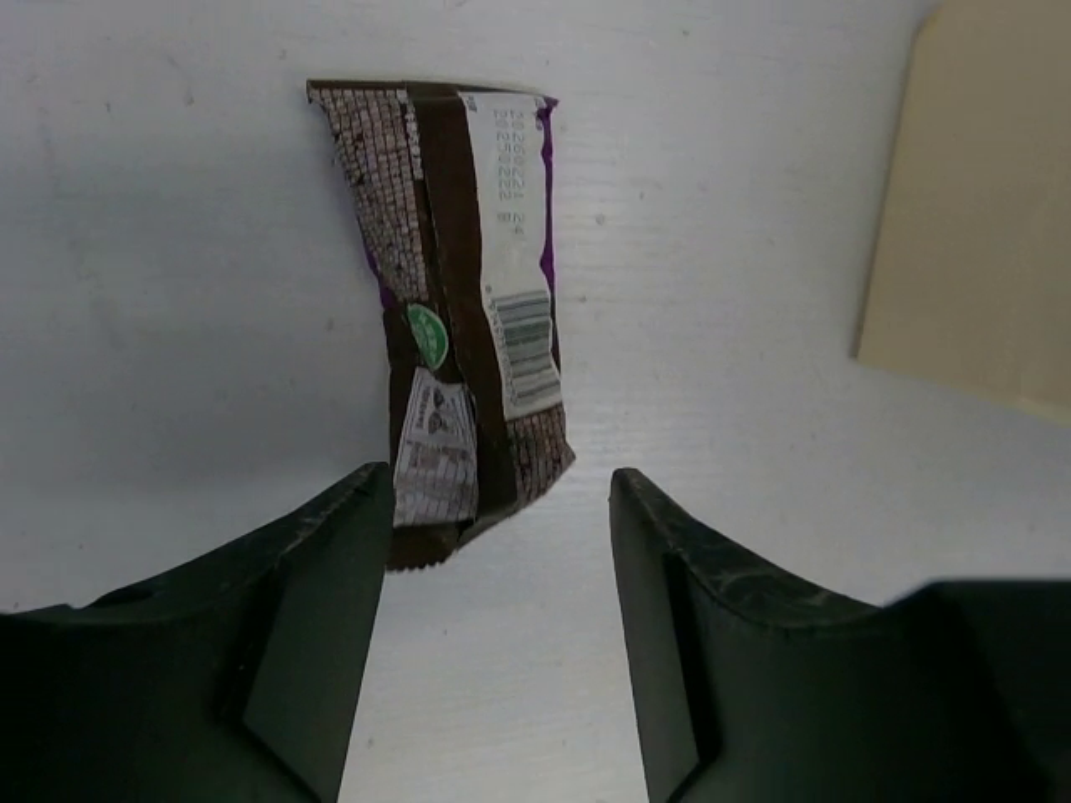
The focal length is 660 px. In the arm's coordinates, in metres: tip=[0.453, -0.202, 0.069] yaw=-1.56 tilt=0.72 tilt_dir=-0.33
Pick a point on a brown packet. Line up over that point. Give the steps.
Brown packet: at (461, 318)
Going straight down, the gripper lands at: (483, 461)
Gap right in the image ≈ -0.005 m
Gap up in the image ≈ 0.035 m
Image right, in the arm's axes = (cos(yaw), sin(yaw)) = (cos(-1.56), sin(-1.56)) = (0.011, -1.000)
Image up, in the arm's axes = (-sin(yaw), cos(yaw)) = (1.000, 0.011)
Move = gap right * image right + gap up * image up = -0.005 * (0.011, -1.000) + 0.035 * (1.000, 0.011) = (0.035, 0.005) m
Target = tip + move = (0.453, -0.202) + (0.035, 0.005) = (0.488, -0.197) m
Length of the move = sqrt(0.035^2 + 0.005^2) = 0.035 m
Lined up before the move (within 0.02 m)? 0.035 >= 0.02, so no
